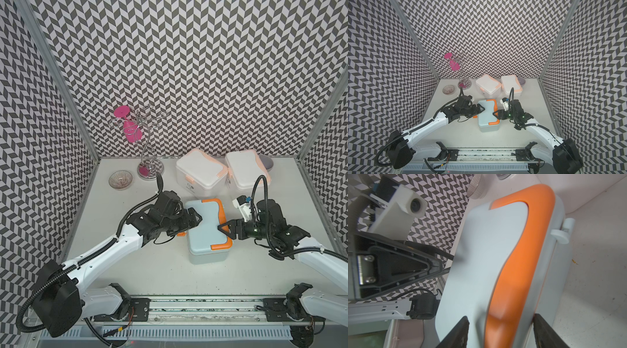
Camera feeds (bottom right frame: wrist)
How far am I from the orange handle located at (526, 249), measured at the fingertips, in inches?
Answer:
approximately 2.7 inches
